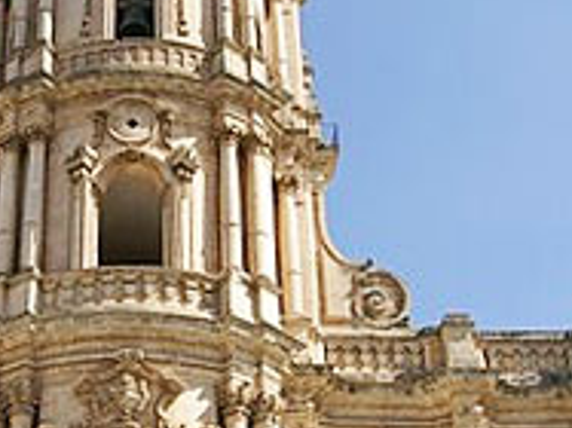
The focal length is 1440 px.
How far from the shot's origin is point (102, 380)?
27.0 metres

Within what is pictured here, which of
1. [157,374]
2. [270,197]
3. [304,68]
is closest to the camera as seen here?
[157,374]

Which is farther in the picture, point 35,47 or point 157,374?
point 35,47

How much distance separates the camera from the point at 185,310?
92.8 ft

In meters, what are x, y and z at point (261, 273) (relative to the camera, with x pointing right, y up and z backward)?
(-0.52, -1.24, -30.05)

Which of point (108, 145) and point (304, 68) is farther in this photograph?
point (304, 68)

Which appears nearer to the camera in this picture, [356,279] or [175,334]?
[175,334]

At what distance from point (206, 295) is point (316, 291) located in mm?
4494

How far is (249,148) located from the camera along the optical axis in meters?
31.9

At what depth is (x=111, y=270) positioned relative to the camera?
28502 millimetres

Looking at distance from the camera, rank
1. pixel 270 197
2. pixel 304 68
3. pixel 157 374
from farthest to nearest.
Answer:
pixel 304 68 > pixel 270 197 > pixel 157 374

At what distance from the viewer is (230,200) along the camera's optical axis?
3061 centimetres

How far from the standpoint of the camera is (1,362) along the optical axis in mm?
27875

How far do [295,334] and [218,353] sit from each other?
2.96 m

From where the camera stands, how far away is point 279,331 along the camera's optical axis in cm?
2911

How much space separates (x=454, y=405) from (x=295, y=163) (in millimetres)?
7445

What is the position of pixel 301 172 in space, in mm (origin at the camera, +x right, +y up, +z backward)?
(343, 989, -34519)

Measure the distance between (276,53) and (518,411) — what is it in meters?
11.1

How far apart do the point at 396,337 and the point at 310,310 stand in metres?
2.07

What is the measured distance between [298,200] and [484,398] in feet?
22.6

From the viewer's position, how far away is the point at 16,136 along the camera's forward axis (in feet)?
103

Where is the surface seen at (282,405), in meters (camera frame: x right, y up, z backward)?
(-0.08, -3.79, -28.76)

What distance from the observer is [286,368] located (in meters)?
29.0
